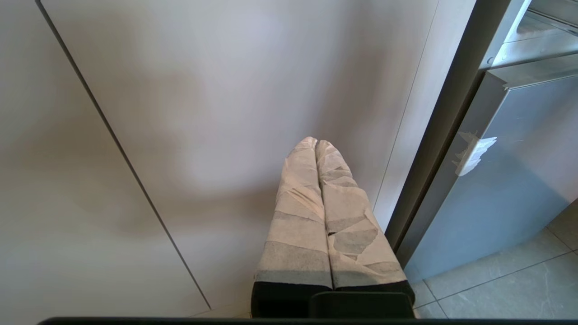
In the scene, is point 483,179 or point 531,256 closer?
point 483,179

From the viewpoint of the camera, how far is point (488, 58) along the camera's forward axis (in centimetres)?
47.9

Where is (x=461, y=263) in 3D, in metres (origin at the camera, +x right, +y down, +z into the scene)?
(0.622, 0.348, 1.055)

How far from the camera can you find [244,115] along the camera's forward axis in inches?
17.13

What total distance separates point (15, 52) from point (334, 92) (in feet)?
1.245

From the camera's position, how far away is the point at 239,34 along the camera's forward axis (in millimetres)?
352

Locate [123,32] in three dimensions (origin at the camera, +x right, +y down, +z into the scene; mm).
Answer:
(-175, -142, 313)

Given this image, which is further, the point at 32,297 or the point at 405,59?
the point at 32,297

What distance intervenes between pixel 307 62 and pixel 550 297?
1208 mm

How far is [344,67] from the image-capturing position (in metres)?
0.430

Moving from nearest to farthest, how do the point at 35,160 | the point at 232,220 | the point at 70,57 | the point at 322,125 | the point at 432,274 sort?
the point at 70,57 → the point at 35,160 → the point at 322,125 → the point at 232,220 → the point at 432,274

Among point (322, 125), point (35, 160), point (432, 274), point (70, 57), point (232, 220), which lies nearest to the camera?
point (70, 57)

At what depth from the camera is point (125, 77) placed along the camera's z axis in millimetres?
346

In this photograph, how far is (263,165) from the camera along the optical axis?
20.43 inches

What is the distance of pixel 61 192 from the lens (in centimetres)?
43.0

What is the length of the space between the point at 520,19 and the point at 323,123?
0.332m

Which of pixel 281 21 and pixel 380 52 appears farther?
pixel 380 52

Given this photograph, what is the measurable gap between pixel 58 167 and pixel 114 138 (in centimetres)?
8.6

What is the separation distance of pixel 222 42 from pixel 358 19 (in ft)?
0.581

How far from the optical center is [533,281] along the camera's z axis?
1041 mm

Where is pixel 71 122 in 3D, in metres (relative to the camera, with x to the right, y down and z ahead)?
(-0.265, -0.054, 0.362)

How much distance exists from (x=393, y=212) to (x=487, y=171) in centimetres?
25.7

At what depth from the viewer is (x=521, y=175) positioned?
66.5 cm
